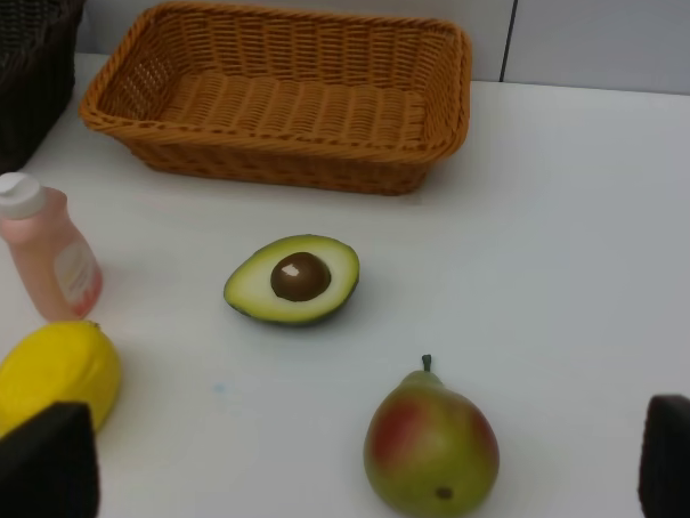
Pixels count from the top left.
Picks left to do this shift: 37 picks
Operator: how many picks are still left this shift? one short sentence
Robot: There are 37 picks left this shift.
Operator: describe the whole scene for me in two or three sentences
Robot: A white tabletop has a halved avocado in the middle, a red-green pear nearer the camera, and a yellow fruit and a pink bottle with a white cap on the left. An empty brown wicker basket sits at the back, with part of a dark basket at the top left. Black gripper jaws show at the lower left and right edges.
Operator: In this picture, how far from the camera is the halved avocado at 292,280? Roughly is fine. Use a full sentence.
Robot: In camera coordinates, the halved avocado at 292,280 has a depth of 45cm.
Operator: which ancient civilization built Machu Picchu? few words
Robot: The Inca
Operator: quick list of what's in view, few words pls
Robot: brown wicker basket, dark basket, pink bottle, yellow fruit, halved avocado, pear, gripper jaws
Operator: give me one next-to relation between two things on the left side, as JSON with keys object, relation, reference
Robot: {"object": "yellow fruit", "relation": "next to", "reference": "pink bottle"}
